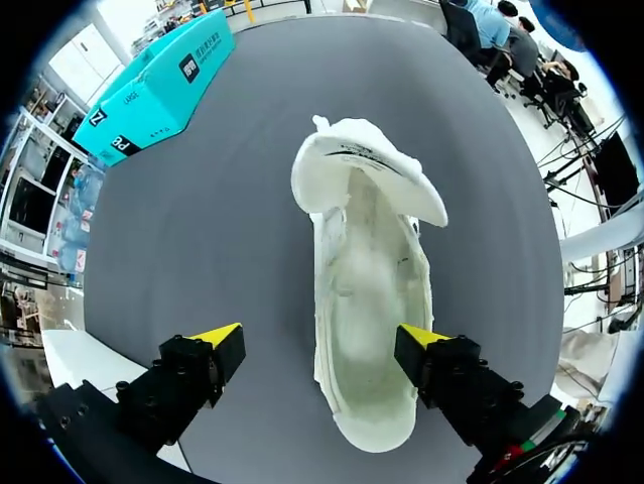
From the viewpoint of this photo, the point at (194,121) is 294 millimetres away.
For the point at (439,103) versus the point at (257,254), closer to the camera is the point at (257,254).
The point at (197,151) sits 272 millimetres from the camera.
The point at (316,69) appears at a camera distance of 306 millimetres.
